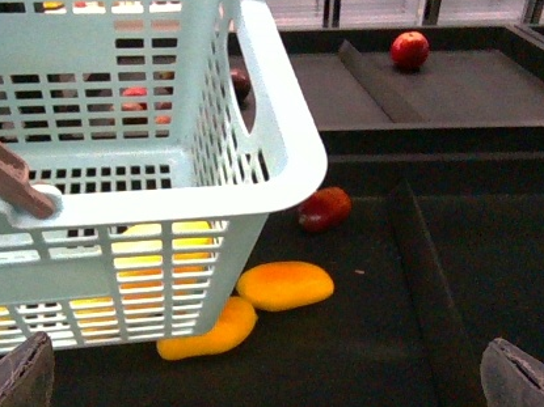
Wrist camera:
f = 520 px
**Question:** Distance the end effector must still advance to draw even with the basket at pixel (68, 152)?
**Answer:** 38.6 centimeters

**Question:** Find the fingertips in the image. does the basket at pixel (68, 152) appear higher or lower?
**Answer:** Higher

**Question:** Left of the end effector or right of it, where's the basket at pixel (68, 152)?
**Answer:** Left

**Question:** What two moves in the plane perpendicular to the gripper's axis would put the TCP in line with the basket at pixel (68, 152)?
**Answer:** Left by 15.5 centimeters, then down by 10.5 centimeters

